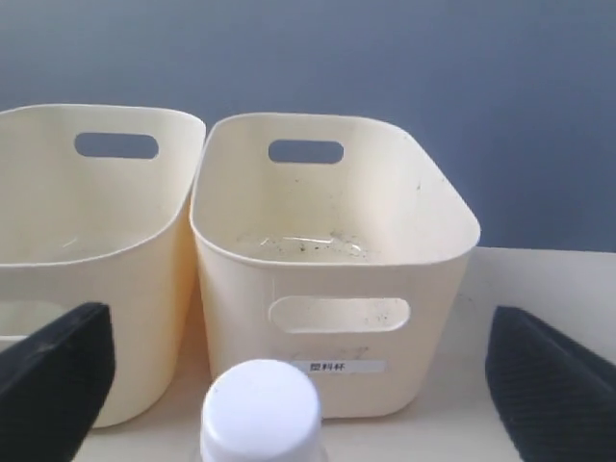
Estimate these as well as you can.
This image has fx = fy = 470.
Depth to the white cap @ (x=261, y=409), please.
154 mm
What is the depth value of point (x=583, y=155)?
780 mm
Can you estimate how far the white cap @ (x=261, y=409) is from point (x=29, y=175)?
374 mm
How far would I have to move to get from point (x=570, y=280) to point (x=405, y=406) in a straight line?
256 mm
Which one's further back, point (x=233, y=142) or point (x=405, y=406)?
point (x=233, y=142)
What is the distance between the camera and point (x=564, y=105)?
744 mm
Where along the depth axis is point (x=573, y=356), counting from the camera?
92 mm
Along the viewing direction, how far away is point (x=29, y=175)?
429 mm
